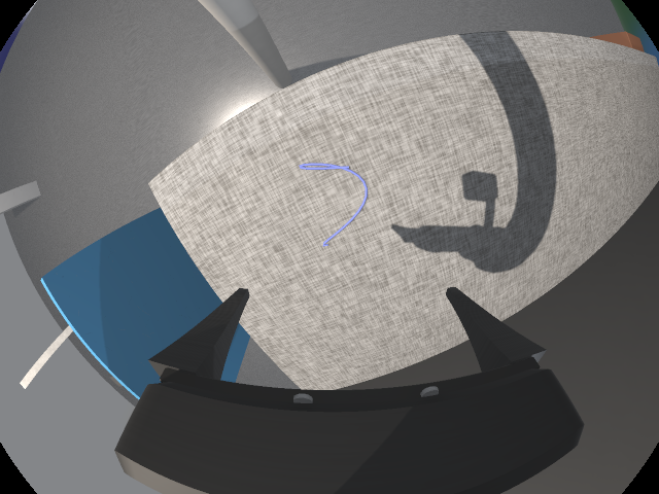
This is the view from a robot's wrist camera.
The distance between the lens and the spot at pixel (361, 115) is 264 millimeters.
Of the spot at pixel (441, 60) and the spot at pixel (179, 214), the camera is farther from the spot at pixel (179, 214).
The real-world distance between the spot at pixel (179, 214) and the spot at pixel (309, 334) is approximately 295 millimeters.
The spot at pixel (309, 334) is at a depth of 401 millimeters.
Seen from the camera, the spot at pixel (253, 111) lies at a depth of 258 millimeters.
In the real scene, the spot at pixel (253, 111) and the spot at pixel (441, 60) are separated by 262 millimeters, point to point.
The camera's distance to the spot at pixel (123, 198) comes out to 1150 millimeters.
